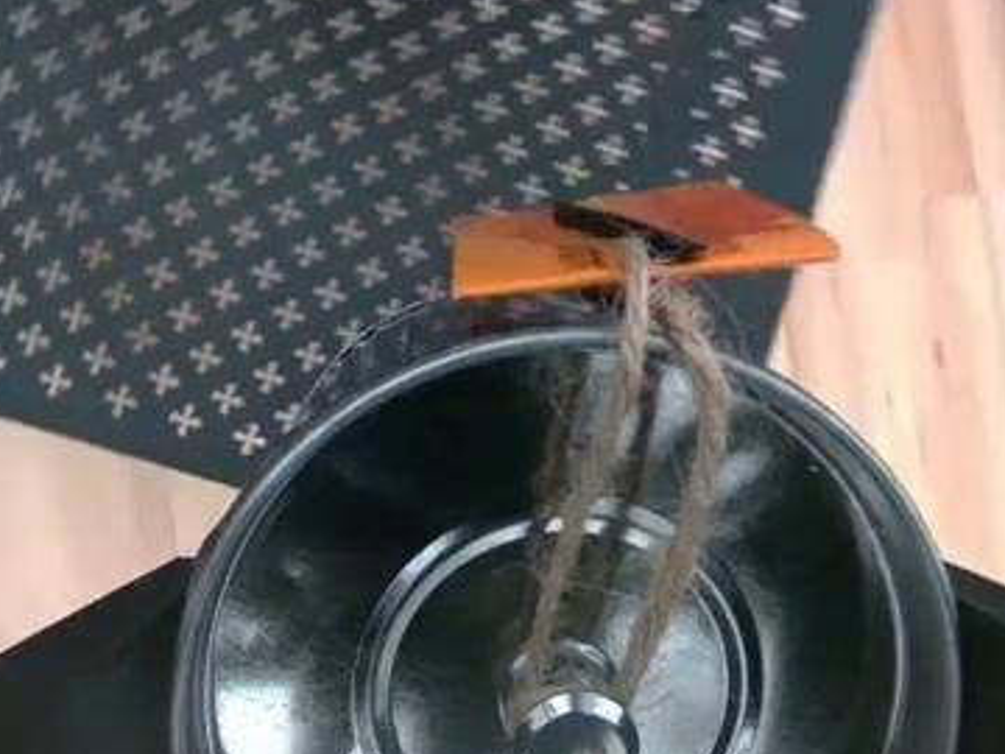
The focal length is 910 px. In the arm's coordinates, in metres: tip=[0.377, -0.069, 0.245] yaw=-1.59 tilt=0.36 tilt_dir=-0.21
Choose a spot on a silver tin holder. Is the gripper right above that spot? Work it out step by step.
Silver tin holder: pixel (568, 654)
Where the gripper would land: (548, 585)
Gap right in the image ≈ -0.002 m
Gap up in the image ≈ -0.003 m
Image right, in the arm's axes = (cos(yaw), sin(yaw)) = (cos(-1.59), sin(-1.59)) = (-0.019, -1.000)
Image up, in the arm's axes = (-sin(yaw), cos(yaw)) = (1.000, -0.019)
Move = gap right × image right + gap up × image up = -0.002 × (-0.019, -1.000) + (-0.003) × (1.000, -0.019) = (-0.003, 0.002) m
New position = tip + move = (0.377, -0.069) + (-0.003, 0.002) = (0.374, -0.067) m
Length of the move = √((-0.003)² + 0.002²) = 0.004 m
Lined up (within 0.02 m)? 0.004 < 0.02, so yes
